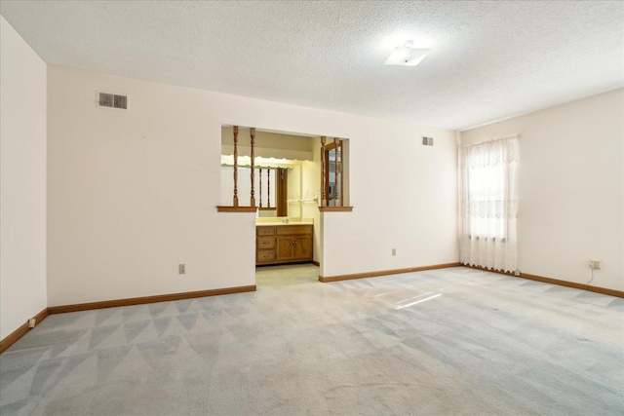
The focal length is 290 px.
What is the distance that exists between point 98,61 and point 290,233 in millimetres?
3742

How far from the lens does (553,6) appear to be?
2.07 meters

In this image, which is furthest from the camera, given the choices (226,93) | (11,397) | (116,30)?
(226,93)

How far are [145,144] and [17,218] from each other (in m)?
1.35

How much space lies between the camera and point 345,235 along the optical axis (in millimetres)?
4473

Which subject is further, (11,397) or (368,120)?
(368,120)

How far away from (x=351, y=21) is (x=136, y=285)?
343 centimetres

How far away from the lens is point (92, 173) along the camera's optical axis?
10.3 ft

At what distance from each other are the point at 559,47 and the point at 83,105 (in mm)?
4692

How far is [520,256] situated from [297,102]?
4191 millimetres

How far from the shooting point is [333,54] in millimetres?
2750

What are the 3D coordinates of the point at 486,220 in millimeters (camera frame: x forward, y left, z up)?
(4992, -2999, -218)

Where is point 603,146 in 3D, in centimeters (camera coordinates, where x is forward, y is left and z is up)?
(370, -372, 79)

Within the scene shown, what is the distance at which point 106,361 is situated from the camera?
202cm

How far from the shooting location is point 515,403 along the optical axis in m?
1.58

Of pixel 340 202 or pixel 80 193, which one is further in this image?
pixel 340 202

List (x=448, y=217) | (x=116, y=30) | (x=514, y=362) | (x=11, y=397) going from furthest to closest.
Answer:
(x=448, y=217), (x=116, y=30), (x=514, y=362), (x=11, y=397)

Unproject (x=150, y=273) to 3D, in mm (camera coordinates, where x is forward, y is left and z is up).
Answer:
(3338, 1859, -753)

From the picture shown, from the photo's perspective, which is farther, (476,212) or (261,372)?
(476,212)

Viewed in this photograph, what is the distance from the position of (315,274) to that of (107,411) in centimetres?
349

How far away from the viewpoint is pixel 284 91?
3623 mm

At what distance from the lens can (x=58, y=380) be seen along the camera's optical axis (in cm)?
180

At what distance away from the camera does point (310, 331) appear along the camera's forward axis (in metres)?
2.53
